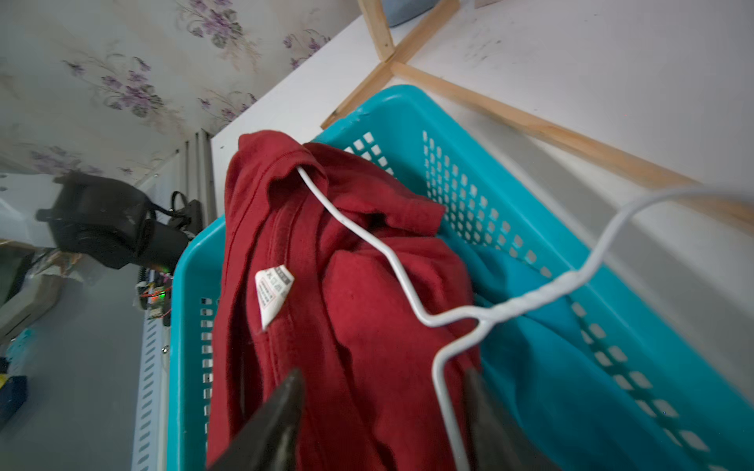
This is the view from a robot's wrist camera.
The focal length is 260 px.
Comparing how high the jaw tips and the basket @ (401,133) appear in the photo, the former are lower.
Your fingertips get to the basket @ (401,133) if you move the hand 0.017m right, 0.058m up and 0.182m forward.
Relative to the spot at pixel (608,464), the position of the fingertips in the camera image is higher.
